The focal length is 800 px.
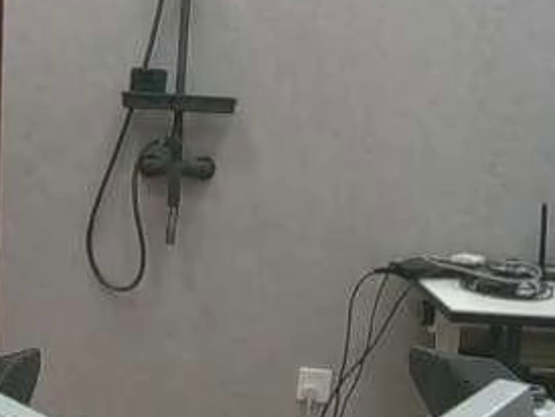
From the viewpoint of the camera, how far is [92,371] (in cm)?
209.1

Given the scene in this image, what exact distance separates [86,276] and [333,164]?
0.702 meters

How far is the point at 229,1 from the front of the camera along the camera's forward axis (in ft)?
6.565

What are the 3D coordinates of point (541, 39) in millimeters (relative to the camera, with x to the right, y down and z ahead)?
(659, -427, 2081)

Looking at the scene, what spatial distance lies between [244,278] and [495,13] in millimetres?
924

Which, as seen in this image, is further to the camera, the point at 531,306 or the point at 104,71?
the point at 104,71

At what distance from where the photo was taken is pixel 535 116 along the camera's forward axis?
210.6 centimetres

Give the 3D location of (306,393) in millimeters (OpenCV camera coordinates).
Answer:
(72, 486, 2141)

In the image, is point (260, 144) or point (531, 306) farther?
point (260, 144)

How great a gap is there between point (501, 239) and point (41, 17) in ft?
4.299

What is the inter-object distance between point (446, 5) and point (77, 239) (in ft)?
3.646

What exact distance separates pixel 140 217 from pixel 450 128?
82.4cm

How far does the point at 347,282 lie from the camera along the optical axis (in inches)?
83.48

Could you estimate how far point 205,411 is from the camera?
213.2 centimetres

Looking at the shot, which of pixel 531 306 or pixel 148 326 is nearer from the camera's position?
pixel 531 306

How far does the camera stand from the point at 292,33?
2025mm

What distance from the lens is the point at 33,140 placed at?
2001mm

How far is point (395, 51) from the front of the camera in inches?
80.85

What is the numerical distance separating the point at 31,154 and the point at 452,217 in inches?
43.18

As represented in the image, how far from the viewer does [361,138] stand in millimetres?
2075

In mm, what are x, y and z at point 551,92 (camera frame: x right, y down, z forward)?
(688, -296, 2101)
